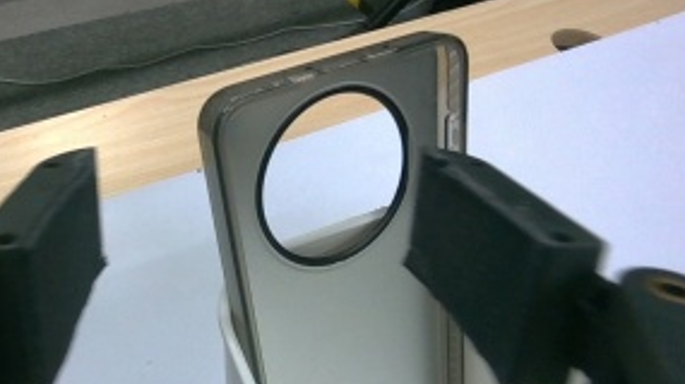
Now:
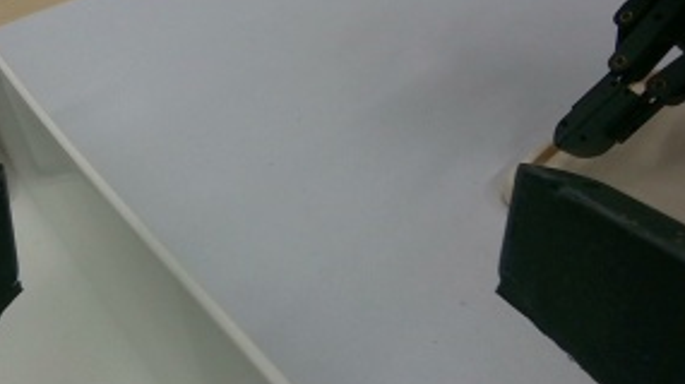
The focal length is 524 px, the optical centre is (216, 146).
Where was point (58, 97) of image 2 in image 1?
hidden
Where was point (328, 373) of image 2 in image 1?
out of view
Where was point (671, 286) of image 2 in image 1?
on the gripper
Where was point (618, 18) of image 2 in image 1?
out of view
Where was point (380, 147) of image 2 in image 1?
out of view
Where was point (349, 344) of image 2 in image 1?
out of view
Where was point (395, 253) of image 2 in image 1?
out of view
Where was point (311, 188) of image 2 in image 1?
out of view
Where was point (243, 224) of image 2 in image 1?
out of view
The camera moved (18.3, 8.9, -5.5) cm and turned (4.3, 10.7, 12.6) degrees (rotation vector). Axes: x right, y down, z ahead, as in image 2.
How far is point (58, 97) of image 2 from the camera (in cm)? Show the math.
Match in image 1: hidden, so can't triangulate
Depth ≈ 33.3 cm
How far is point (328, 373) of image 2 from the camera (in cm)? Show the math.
Match in image 1: out of view, so can't triangulate
Depth ≈ 20.1 cm
